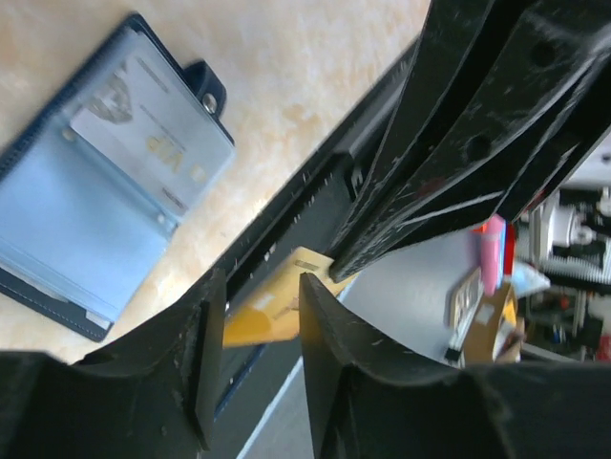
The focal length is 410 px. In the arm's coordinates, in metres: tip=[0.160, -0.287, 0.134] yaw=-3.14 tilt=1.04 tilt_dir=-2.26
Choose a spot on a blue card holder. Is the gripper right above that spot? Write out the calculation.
Blue card holder: pixel (135, 225)
Spot straight below the gripper: (105, 244)
Error right in the picture ≈ 0.018 m
Error up in the picture ≈ 0.009 m
Picture right, in the arm's axes = (cos(yaw), sin(yaw)) = (cos(-3.14), sin(-3.14)) = (-1.000, -0.002)
Picture up, in the arm's axes = (-sin(yaw), cos(yaw)) = (0.002, -1.000)
Move = error right × picture right + error up × picture up = 0.018 × (-1.000, -0.002) + 0.009 × (0.002, -1.000) = (-0.018, -0.009) m
Goal = tip + move = (0.160, -0.287) + (-0.018, -0.009) = (0.142, -0.296) m
Length of the move = √((-0.018)² + (-0.009)²) = 0.02012 m
Lined up (within 0.02 m)? 0.02012 ≥ 0.02, so no
